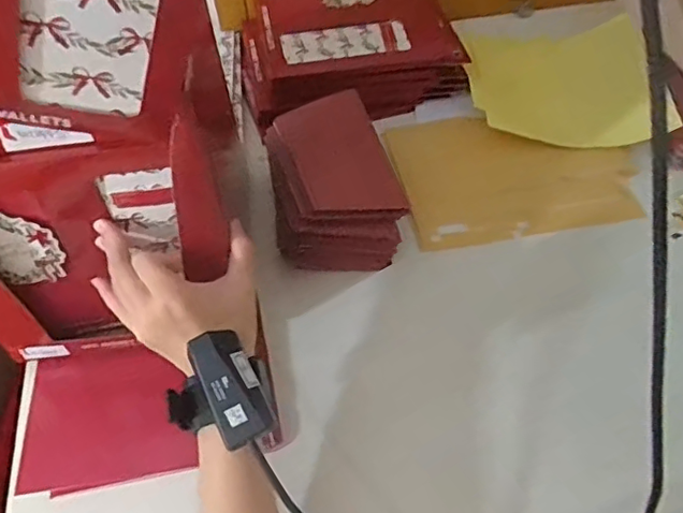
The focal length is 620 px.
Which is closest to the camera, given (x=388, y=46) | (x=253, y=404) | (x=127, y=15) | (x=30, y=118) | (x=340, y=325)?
(x=127, y=15)

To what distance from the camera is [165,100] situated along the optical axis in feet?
1.144

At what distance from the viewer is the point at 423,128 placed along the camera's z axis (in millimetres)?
685

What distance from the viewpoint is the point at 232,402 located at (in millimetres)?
369

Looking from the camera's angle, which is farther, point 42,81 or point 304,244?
point 304,244

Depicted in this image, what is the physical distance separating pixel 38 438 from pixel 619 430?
17.41 inches

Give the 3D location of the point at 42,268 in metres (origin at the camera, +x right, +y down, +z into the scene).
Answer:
(-0.221, 0.009, 0.457)

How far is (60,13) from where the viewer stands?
29.2cm

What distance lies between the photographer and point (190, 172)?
391 millimetres

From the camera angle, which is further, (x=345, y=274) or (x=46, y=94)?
(x=345, y=274)

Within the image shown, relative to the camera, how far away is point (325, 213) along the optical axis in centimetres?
54.1

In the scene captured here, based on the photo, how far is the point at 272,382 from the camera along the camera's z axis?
51.6 centimetres

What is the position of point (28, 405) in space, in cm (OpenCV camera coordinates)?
(-26.1, 12.4, 51.3)

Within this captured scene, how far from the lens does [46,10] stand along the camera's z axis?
28.9 centimetres

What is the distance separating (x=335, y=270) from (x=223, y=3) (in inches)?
17.37

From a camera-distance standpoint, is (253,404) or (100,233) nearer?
(253,404)

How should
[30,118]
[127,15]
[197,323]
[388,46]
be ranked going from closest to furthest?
[127,15], [30,118], [197,323], [388,46]

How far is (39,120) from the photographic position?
1.101 ft

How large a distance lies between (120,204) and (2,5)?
17.7 cm

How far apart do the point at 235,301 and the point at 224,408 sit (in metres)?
0.086

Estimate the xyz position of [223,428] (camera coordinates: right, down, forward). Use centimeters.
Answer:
(-7.1, 10.4, 36.8)

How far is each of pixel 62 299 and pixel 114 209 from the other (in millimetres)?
95

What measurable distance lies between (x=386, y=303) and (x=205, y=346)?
221 millimetres
